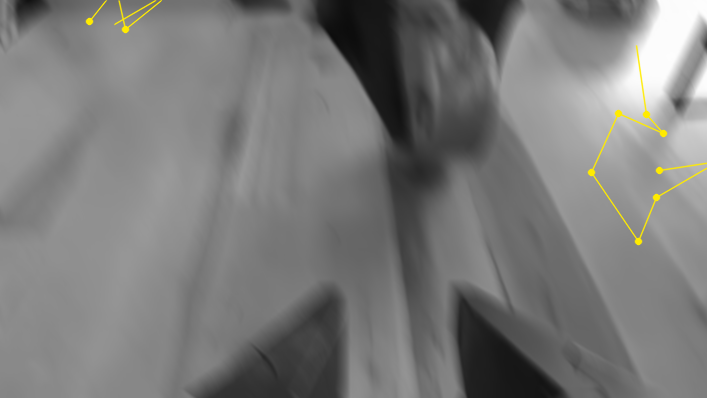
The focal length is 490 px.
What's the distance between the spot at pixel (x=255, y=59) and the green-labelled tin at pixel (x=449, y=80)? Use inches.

8.6 inches

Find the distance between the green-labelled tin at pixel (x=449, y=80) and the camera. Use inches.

8.9 inches

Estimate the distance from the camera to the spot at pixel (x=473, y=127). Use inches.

9.3 inches

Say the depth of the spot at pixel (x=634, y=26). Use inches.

17.4 inches

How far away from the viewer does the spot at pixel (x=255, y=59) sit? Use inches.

15.7 inches

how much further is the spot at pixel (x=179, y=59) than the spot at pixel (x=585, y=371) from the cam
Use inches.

13.1 inches

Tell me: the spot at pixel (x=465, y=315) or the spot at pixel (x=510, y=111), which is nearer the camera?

The spot at pixel (x=465, y=315)

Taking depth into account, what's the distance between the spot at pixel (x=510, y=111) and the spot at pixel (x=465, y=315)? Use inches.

10.6 inches

